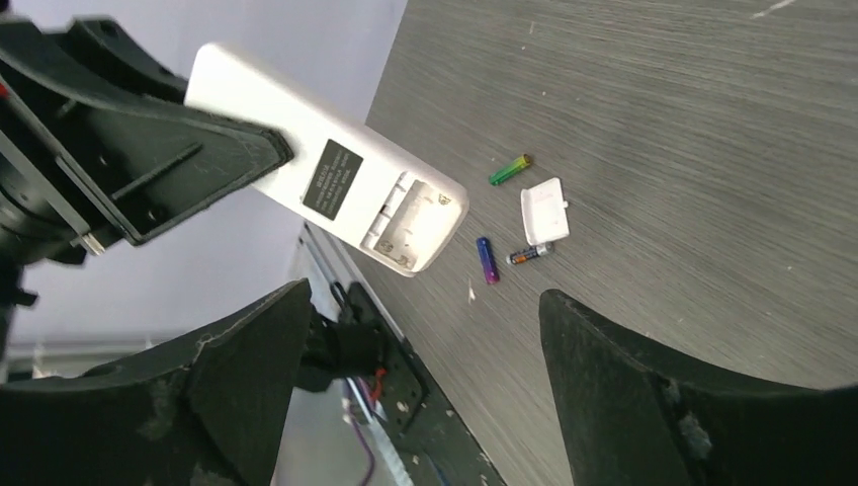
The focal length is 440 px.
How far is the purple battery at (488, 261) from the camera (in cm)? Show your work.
Physical size ~ 4.4 cm
Opposite edges: (481, 237), (494, 283)
Apparent size = sqrt((494 - 481)**2 + (283 - 237)**2) = 48 px
Distance = focal length * physical size / apparent size = 440 * 4.4 / 48 = 40.3 cm
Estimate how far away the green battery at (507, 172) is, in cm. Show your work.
Physical size ~ 4.4 cm
Opposite edges: (490, 184), (530, 157)
Apparent size = sqrt((530 - 490)**2 + (184 - 157)**2) = 48 px
Distance = focal length * physical size / apparent size = 440 * 4.4 / 48 = 40.3 cm
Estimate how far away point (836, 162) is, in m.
0.217
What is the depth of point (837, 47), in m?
0.222
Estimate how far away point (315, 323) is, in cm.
44.8
